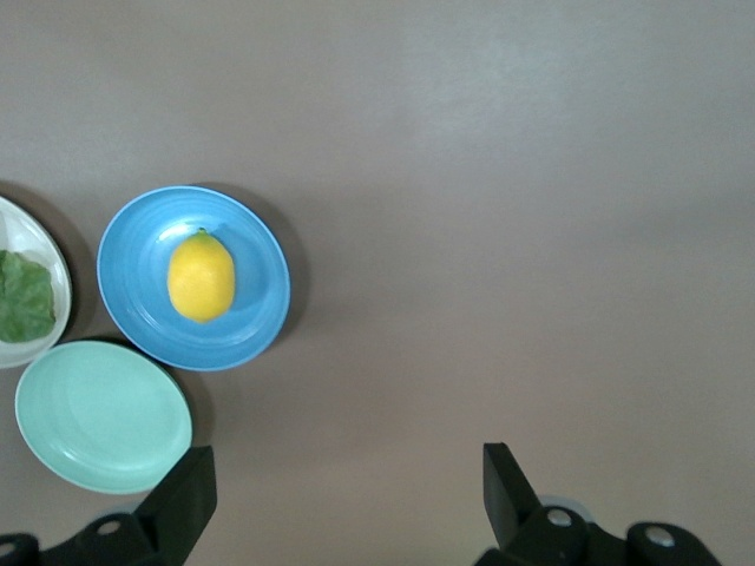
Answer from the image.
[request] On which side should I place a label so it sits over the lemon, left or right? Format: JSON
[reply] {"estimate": "left"}
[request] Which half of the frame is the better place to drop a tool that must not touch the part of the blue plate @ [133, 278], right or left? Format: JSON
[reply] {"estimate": "right"}
